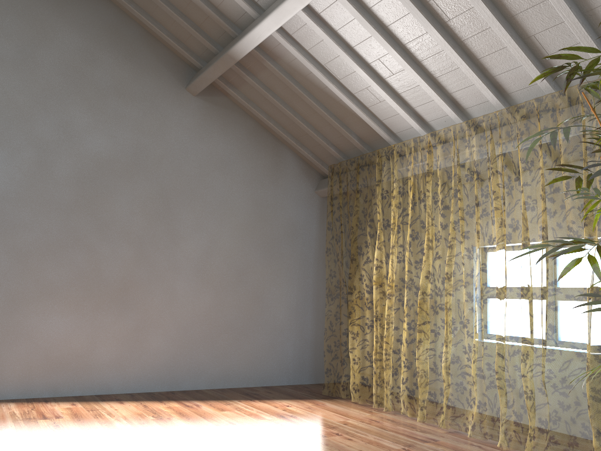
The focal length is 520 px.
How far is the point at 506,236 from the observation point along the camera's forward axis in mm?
12279

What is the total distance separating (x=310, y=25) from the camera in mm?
4382

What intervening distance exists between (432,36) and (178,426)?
351 cm

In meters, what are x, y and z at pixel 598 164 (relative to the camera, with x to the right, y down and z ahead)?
(1.11, -0.23, 1.94)

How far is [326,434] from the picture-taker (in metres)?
3.91

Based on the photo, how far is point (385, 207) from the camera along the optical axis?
15687 millimetres

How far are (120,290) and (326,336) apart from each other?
11.8 meters

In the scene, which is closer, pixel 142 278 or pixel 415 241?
pixel 142 278

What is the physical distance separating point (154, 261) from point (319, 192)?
7.35 ft

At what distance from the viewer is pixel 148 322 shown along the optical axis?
531cm

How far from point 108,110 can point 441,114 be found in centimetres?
328

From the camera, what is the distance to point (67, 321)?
4900mm

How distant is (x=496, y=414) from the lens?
38.1ft

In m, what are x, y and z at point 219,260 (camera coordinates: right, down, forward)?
(-0.91, 0.39, 5.80)

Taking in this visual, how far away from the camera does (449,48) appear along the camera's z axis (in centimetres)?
396

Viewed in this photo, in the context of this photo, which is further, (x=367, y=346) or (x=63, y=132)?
(x=367, y=346)

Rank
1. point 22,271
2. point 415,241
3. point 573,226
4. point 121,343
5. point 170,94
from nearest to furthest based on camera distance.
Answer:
point 22,271, point 121,343, point 170,94, point 573,226, point 415,241

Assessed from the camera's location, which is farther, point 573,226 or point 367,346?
point 367,346

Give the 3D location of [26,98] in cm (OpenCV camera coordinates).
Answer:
(-258, -119, 490)

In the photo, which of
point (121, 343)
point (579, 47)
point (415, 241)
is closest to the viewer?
point (579, 47)

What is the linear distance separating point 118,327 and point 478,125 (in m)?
10.4

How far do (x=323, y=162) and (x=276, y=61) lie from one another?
160cm

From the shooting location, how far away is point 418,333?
830 inches
